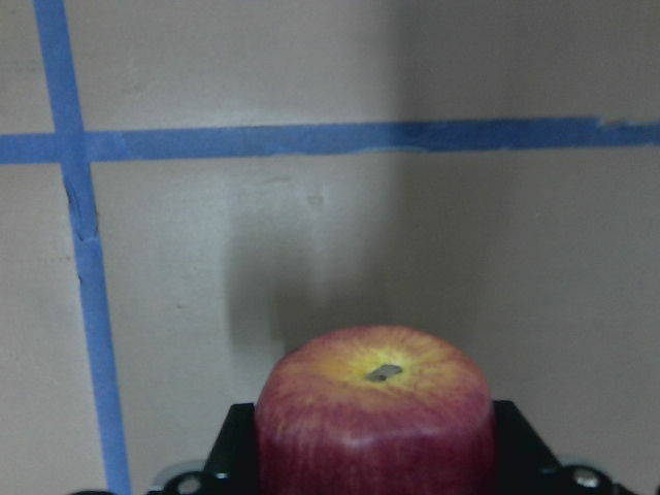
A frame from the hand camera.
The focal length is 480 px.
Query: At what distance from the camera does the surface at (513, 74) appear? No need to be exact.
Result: About 15 cm
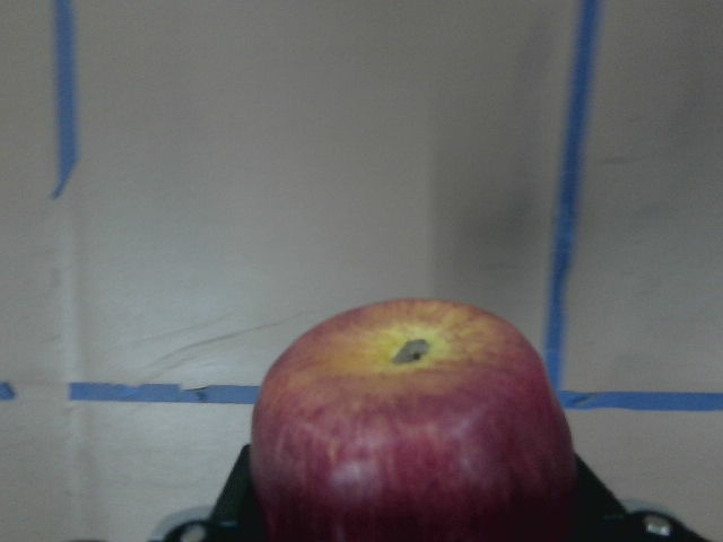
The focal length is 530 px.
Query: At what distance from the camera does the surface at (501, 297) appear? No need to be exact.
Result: About 26 cm
